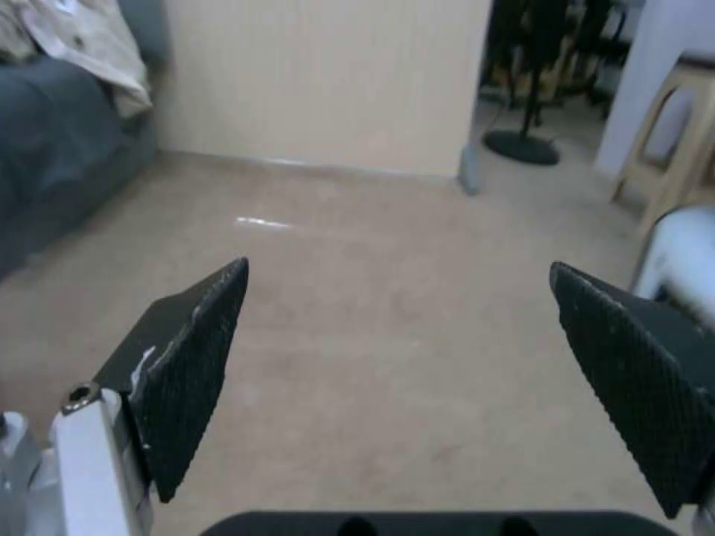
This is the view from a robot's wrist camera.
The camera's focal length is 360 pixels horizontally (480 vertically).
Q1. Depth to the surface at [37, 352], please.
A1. approx. 62.3 cm

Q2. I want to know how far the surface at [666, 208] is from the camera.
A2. approx. 124.0 cm

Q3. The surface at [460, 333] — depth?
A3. approx. 78.6 cm

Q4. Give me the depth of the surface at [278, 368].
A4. approx. 65.8 cm

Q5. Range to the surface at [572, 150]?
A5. approx. 198.6 cm

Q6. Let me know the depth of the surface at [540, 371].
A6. approx. 73.0 cm

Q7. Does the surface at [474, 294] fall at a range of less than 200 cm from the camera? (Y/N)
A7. Y

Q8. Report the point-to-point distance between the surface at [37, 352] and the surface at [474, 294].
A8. approx. 89.1 cm

